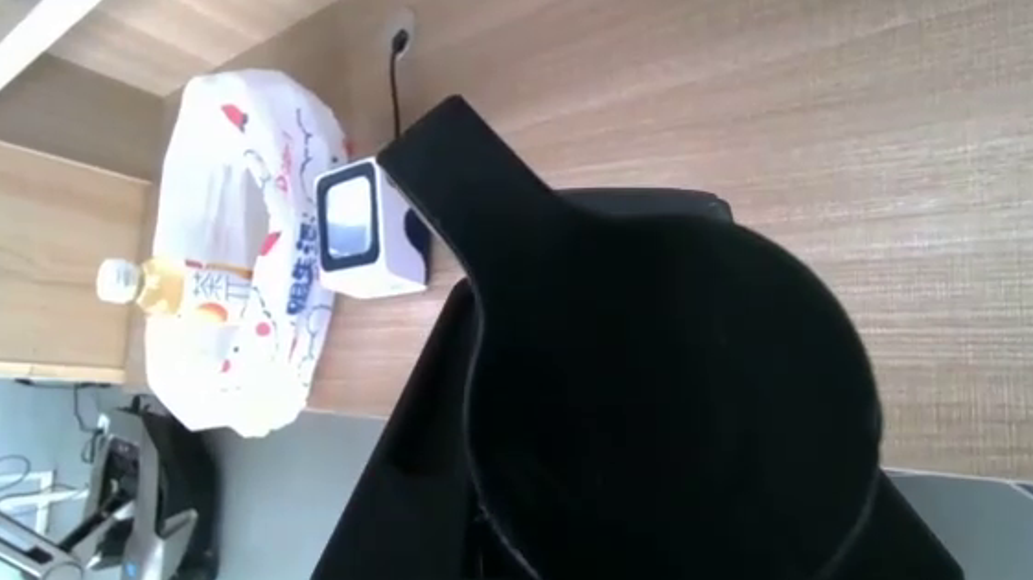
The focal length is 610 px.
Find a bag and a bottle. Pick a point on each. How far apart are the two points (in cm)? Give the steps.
Bag: pixel (256, 140), depth ≈ 57.4 cm
Bottle: pixel (192, 291), depth ≈ 58.5 cm
Difference across the image ≈ 15.9 cm
Depth difference = 58.5 - 57.4 = 1.1 cm
Distance = √(difference across the image² + depth difference²) = √(15.9² + 1.1²) = 15.9 cm
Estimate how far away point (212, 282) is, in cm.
59.6
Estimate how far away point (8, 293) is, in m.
0.820
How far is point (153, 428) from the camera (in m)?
1.851
